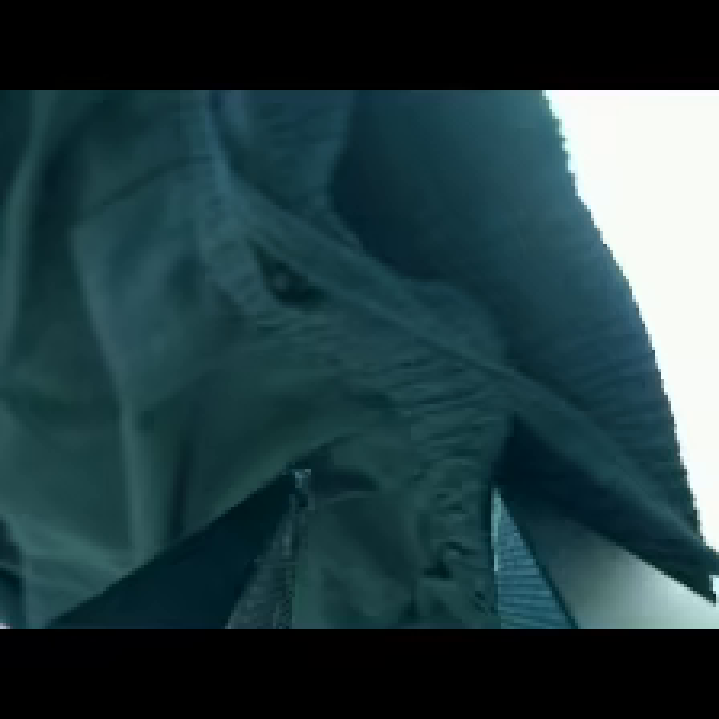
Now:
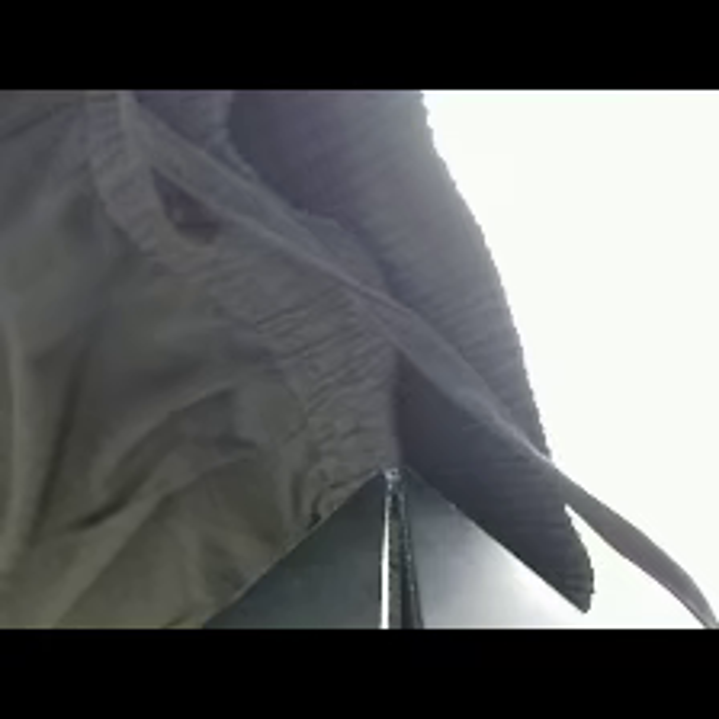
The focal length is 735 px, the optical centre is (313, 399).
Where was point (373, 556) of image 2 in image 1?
on the gripper
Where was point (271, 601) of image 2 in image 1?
on the gripper
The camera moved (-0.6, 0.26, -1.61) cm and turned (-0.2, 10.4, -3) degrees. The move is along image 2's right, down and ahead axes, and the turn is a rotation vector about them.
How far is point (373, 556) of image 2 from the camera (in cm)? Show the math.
In image 1: it moves with the camera, so can't triangulate
Depth ≈ 12.2 cm
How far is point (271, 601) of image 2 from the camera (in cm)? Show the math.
In image 1: it moves with the camera, so can't triangulate
Depth ≈ 10.5 cm
